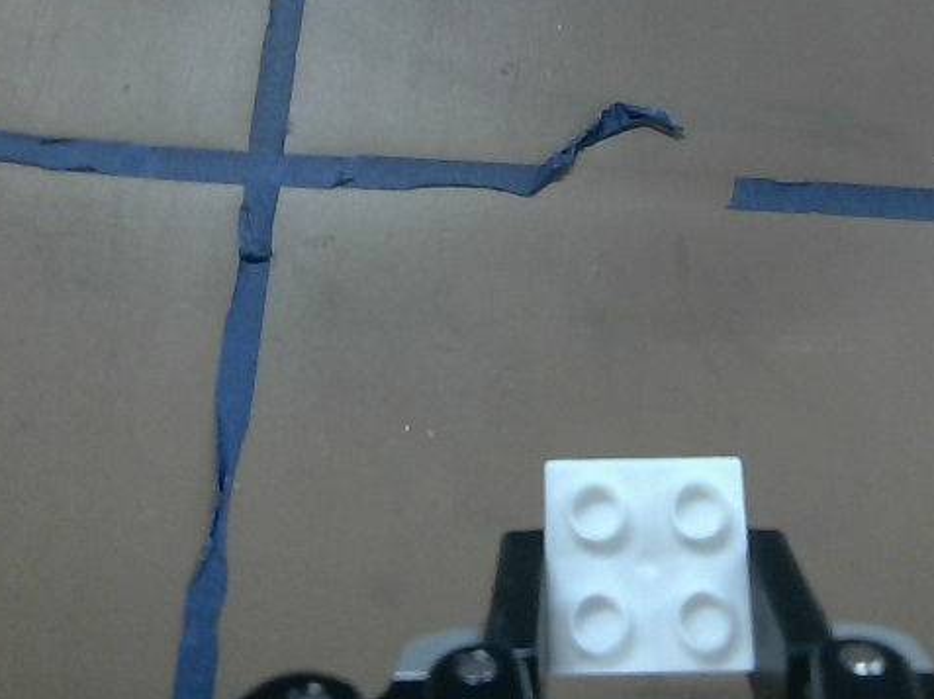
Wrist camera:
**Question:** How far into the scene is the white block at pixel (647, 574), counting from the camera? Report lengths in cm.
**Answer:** Around 14.0 cm.

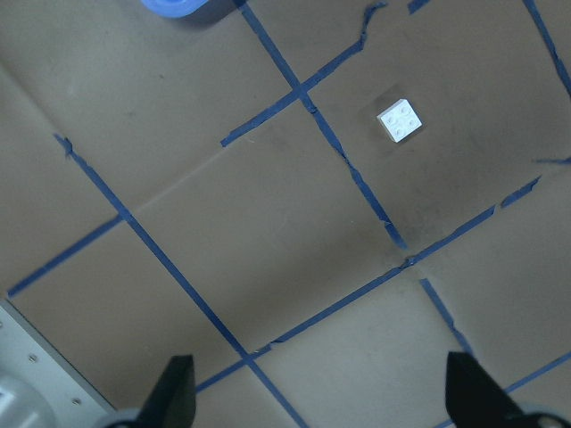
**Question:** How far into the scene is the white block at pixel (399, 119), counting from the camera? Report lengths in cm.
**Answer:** Around 43.1 cm.

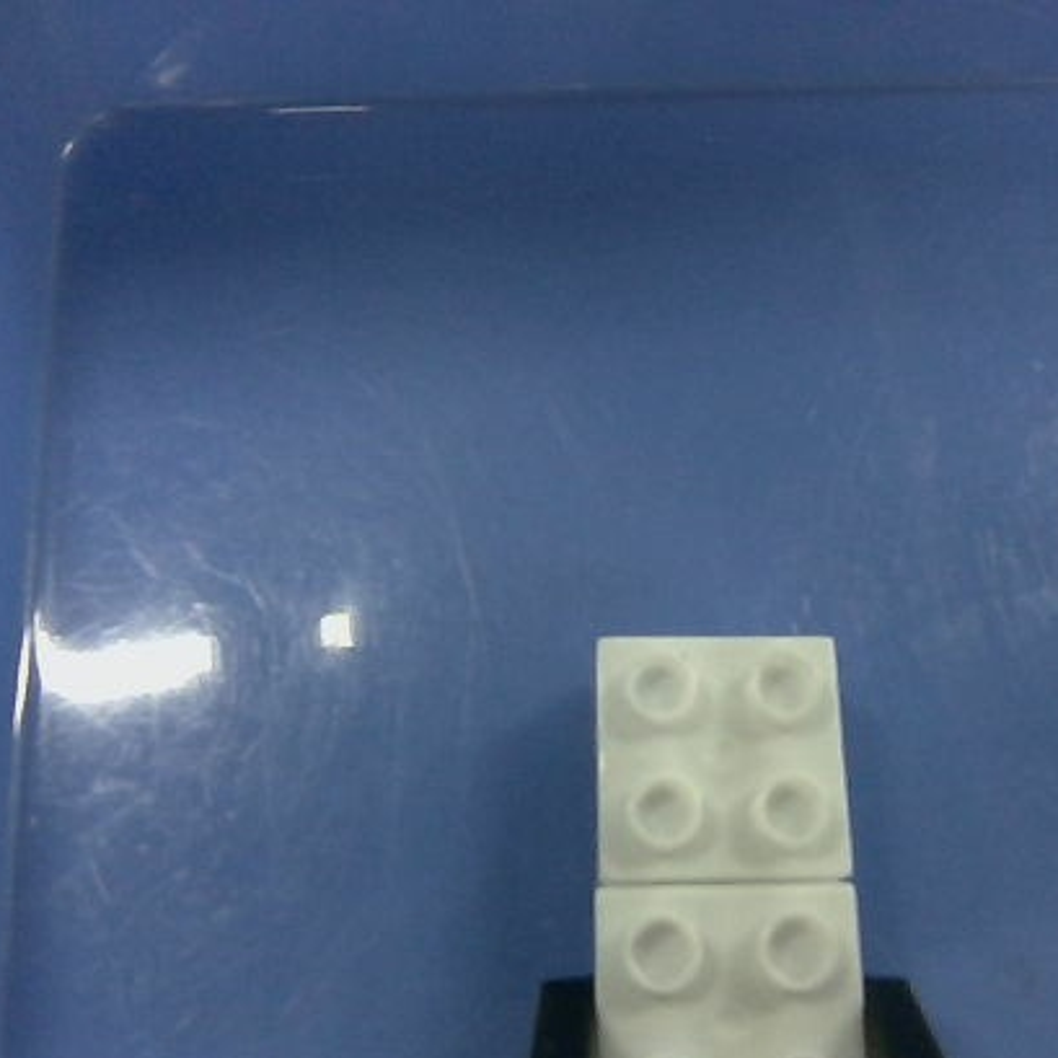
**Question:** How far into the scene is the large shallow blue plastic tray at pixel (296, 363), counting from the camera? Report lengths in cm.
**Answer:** Around 19.2 cm.

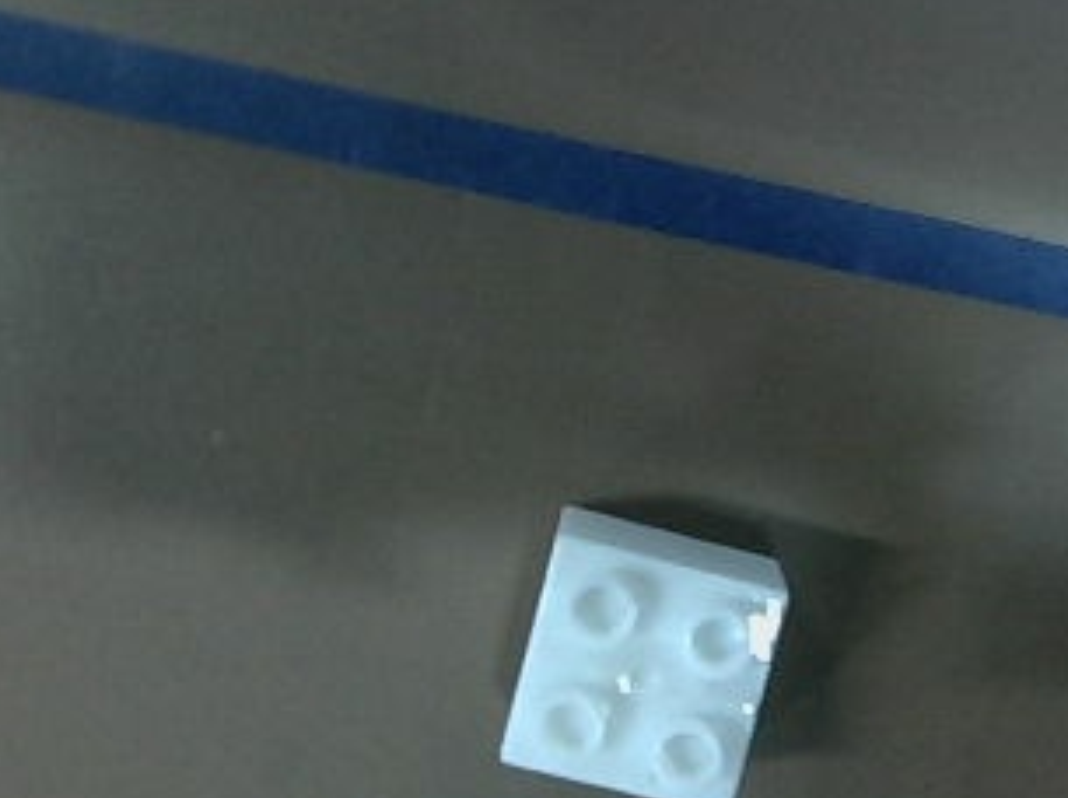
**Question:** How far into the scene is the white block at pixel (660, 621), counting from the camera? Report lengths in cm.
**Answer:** Around 21.6 cm.

